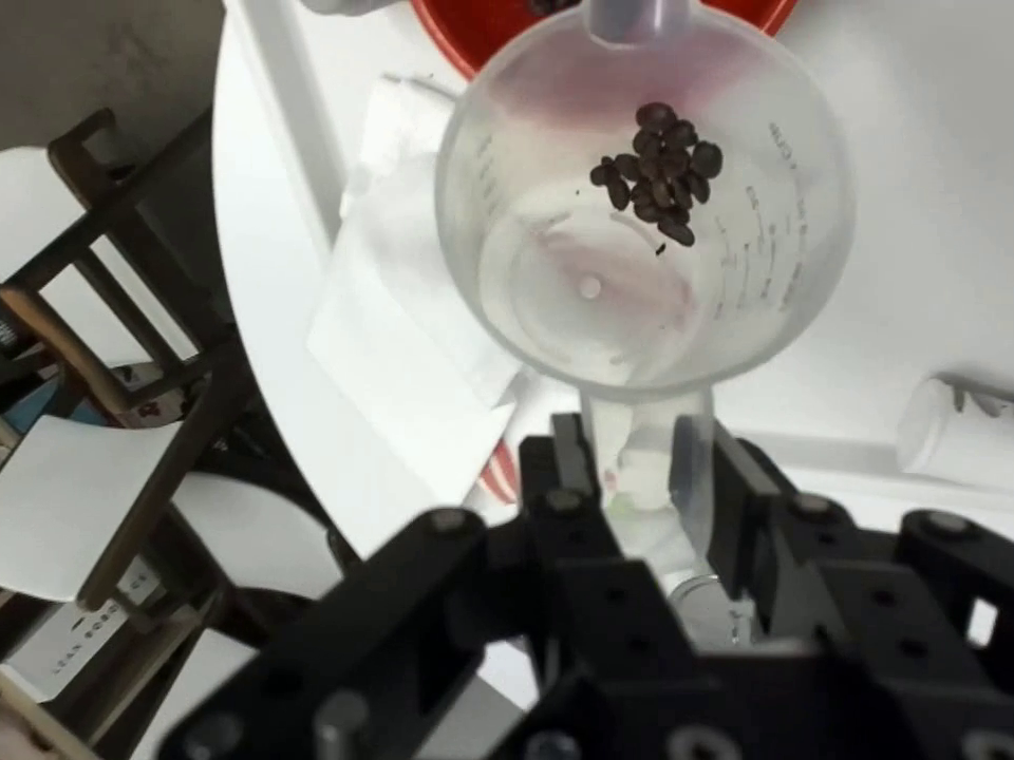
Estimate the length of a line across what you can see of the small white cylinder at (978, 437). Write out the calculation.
True size ~ 4.3 cm
Edge pixels: (969, 484), (987, 394)
Size in pixels = sqrt((987 - 969)**2 + (484 - 394)**2) = 92 px
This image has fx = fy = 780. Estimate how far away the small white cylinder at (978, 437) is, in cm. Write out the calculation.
Depth = focal length * true size / size in pixels = 780 * 4.3 / 92 = 36.5 cm
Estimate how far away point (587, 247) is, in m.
0.179
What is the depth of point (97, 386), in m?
1.085
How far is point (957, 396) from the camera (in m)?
0.359
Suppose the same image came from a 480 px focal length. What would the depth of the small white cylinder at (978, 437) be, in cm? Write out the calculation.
Depth = focal length * true size / size in pixels = 480 * 4.3 / 92 = 22.4 cm
